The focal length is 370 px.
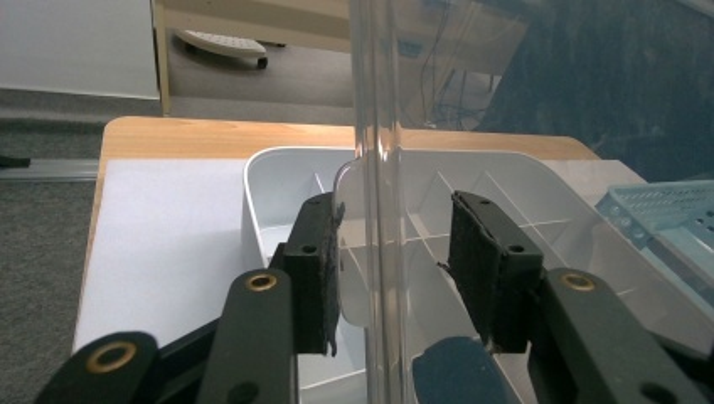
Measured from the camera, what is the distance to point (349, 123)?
1.655 m

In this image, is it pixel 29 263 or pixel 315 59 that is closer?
pixel 29 263

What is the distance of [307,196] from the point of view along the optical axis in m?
0.301

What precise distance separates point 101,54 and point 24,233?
57.6cm

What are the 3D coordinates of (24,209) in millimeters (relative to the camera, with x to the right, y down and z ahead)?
(-858, 19, 933)

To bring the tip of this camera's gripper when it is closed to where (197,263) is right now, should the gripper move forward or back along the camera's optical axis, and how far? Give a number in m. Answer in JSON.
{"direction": "forward", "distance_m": 0.153}

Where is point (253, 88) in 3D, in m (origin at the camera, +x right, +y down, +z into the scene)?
(-0.470, -0.513, 1.640)

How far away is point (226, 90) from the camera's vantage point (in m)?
1.561

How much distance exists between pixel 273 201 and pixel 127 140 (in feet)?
0.617

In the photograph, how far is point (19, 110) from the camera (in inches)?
45.39

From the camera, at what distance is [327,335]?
0.264 feet

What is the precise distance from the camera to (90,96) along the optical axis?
120.3 centimetres

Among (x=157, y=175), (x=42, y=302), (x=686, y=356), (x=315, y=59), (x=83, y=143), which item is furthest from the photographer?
(x=315, y=59)

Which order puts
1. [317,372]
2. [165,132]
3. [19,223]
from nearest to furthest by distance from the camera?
[317,372]
[165,132]
[19,223]

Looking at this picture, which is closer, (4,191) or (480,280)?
(480,280)

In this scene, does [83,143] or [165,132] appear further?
[83,143]

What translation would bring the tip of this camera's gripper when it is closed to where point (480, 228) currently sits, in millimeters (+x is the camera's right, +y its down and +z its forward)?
(18, -2, -32)

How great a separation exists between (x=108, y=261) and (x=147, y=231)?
0.034m

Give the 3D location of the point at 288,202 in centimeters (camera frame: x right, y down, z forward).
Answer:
(-5.6, 0.0, 29.7)

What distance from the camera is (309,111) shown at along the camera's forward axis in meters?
1.626

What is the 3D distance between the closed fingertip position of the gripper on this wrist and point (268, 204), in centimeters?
19.2

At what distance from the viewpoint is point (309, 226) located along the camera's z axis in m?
0.087

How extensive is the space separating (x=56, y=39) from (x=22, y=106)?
0.927 feet

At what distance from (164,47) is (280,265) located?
136.1 cm

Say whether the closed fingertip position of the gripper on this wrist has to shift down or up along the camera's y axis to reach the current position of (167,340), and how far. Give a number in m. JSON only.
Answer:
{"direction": "down", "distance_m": 0.077}

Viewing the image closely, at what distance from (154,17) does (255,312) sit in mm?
1342

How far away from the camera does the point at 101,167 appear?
1.062ft
